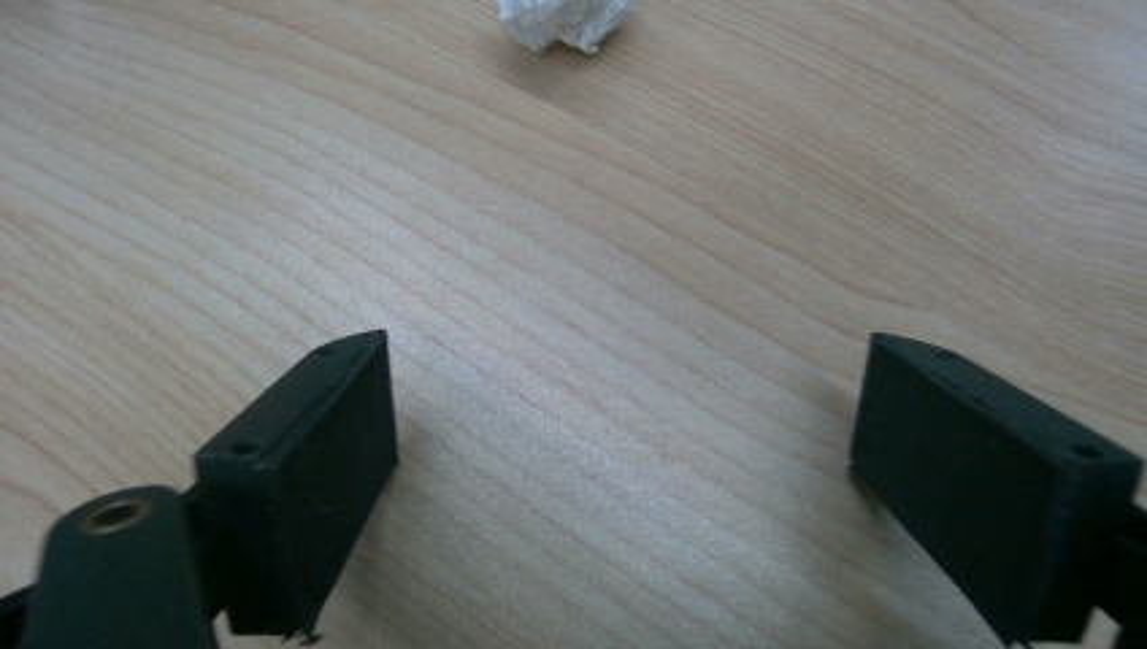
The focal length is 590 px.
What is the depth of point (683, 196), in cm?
12.7
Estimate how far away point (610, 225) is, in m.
0.123
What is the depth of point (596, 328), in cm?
11.4
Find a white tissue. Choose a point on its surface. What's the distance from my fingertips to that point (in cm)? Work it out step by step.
Where the fingertips would meet: pixel (619, 358), depth ≈ 11.2 cm
White tissue: pixel (572, 28), depth ≈ 13.4 cm
Ahead = object depth − fingertip depth = 13.4 − 11.2 = 2.2 cm
Right of the fingertips ≈ -0.9 cm
Down from the fingertips ≈ -7.4 cm
Distance = √(ahead² + right² + down²) = √(2.2² + (-0.9)² + (-7.4)²) = 7.8 cm
